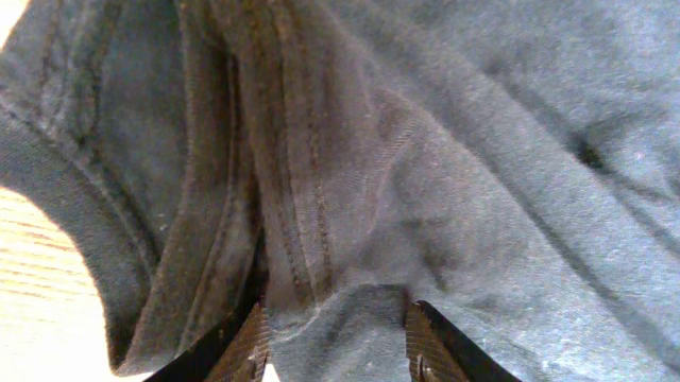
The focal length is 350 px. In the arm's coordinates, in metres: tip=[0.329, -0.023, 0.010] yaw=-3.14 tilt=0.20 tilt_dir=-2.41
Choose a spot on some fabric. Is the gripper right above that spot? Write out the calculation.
Fabric: at (432, 138)
Where the gripper would land: (335, 302)
Offset right in the image ≈ 0.026 m
Offset up in the image ≈ 0.047 m
Image right, in the arm's axes = (cos(yaw), sin(yaw)) = (cos(-3.14), sin(-3.14)) = (-1.000, -0.002)
Image up, in the arm's axes = (-sin(yaw), cos(yaw)) = (0.002, -1.000)
Move = offset right × image right + offset up × image up = 0.026 × (-1.000, -0.002) + 0.047 × (0.002, -1.000) = (-0.026, -0.047) m
New position = tip + move = (0.329, -0.023) + (-0.026, -0.047) = (0.303, -0.070) m
Length of the move = √((-0.026)² + (-0.047)²) = 0.054 m
Lined up (within 0.02 m)? 0.054 ≥ 0.02, so no
